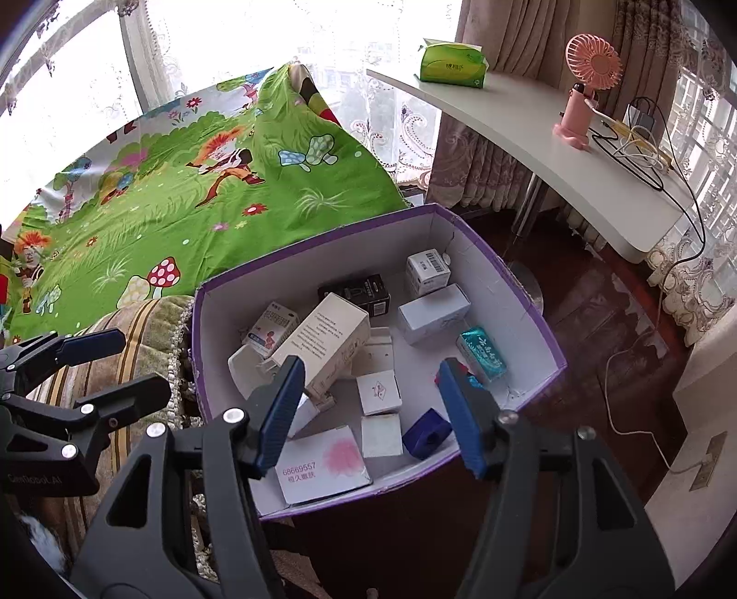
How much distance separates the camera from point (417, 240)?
14.6 inches

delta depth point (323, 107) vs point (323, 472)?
6.0 inches

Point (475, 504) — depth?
25.8 inches

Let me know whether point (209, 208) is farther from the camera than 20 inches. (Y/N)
N

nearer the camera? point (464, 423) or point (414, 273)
point (464, 423)

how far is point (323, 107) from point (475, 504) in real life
42.8 inches

